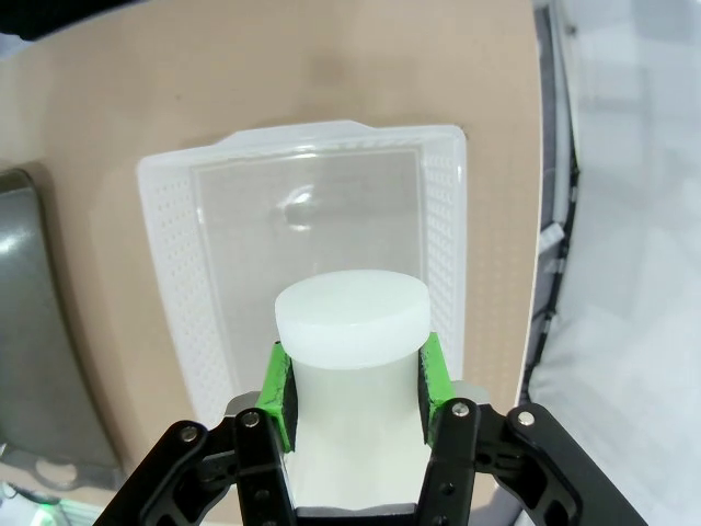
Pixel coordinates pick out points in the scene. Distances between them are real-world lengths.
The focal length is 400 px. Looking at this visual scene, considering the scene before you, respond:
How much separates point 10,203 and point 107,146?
0.134 meters

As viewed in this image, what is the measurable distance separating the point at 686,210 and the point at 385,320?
909 millimetres

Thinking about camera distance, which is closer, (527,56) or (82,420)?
(527,56)

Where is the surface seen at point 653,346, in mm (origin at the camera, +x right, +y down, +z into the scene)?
(762, 184, 789)

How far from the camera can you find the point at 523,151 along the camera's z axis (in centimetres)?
31.8

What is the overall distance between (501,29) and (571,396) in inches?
45.25

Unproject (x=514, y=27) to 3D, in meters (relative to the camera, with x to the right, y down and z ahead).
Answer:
(0.142, -0.215, 0.281)

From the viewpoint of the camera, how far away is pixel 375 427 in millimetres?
130

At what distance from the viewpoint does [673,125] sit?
23.91 inches

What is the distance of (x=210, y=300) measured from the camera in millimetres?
337

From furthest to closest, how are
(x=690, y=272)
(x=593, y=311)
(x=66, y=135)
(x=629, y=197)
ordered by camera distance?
(x=593, y=311), (x=629, y=197), (x=690, y=272), (x=66, y=135)

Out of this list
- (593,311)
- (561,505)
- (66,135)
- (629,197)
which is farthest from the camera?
(593,311)

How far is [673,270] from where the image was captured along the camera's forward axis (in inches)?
27.93

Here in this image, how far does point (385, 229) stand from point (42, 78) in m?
0.360

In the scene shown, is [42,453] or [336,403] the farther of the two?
[42,453]

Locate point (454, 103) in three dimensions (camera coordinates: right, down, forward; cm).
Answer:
(8.5, -14.1, 30.2)

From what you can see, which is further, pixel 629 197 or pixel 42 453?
pixel 629 197

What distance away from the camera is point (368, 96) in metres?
0.297

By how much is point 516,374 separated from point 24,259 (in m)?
0.531

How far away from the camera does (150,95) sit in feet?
0.920

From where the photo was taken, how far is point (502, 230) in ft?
1.116

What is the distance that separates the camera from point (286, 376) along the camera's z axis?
0.129 m

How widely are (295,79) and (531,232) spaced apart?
0.247 meters
